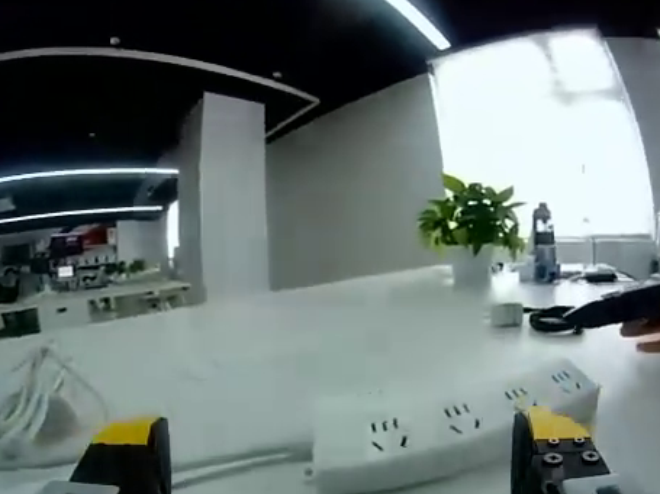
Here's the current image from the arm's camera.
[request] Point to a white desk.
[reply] (290,362)
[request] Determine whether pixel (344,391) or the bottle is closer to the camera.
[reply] Pixel (344,391).
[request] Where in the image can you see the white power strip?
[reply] (450,423)
